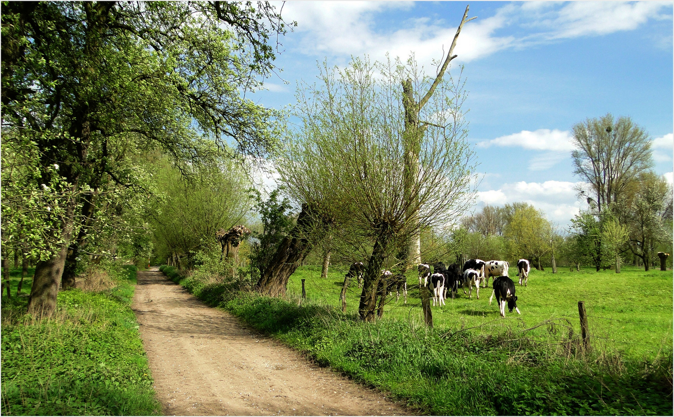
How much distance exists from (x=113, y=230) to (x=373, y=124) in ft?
35.7

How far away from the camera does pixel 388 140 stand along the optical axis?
8.05 m

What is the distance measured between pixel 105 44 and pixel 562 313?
53.2 feet

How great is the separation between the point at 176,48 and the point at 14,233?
5766 millimetres

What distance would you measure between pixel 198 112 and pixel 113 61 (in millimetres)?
3032

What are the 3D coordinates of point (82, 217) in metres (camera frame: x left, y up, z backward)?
(6.51, -0.22, -9.70)

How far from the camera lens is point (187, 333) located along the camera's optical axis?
10.6 meters

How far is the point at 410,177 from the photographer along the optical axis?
792 cm

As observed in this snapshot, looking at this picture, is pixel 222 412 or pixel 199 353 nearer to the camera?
pixel 222 412

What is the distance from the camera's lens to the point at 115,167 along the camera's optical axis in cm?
1245

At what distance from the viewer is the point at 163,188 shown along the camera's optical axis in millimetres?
25453

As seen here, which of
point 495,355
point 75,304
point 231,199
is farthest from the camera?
point 231,199

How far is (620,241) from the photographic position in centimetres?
3144

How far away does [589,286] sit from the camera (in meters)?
20.1

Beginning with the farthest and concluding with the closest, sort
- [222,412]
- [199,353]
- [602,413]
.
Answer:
1. [199,353]
2. [222,412]
3. [602,413]

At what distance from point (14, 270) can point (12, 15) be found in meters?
26.8

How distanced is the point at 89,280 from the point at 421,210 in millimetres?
14910

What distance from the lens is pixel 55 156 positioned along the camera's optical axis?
30.6 feet

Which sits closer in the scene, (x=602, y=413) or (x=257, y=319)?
(x=602, y=413)

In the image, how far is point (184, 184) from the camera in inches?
892

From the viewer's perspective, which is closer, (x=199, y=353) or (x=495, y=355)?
(x=495, y=355)

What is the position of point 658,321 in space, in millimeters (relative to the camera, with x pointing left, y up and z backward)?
(-10199, -3586, -12047)

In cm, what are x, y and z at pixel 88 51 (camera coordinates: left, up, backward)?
(554, 351, -848)
